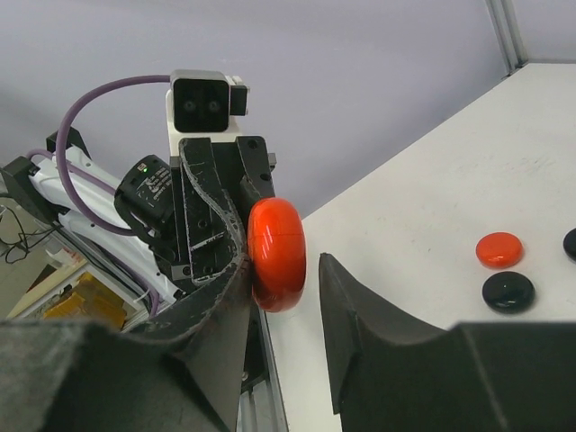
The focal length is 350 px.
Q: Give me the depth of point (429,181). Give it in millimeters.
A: 610 mm.
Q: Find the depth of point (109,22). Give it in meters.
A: 0.622 m.
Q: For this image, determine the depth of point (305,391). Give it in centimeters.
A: 43.9 cm.
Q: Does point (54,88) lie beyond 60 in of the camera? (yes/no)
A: No.
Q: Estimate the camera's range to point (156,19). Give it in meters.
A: 0.631 m.
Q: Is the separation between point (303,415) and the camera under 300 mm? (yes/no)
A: No.
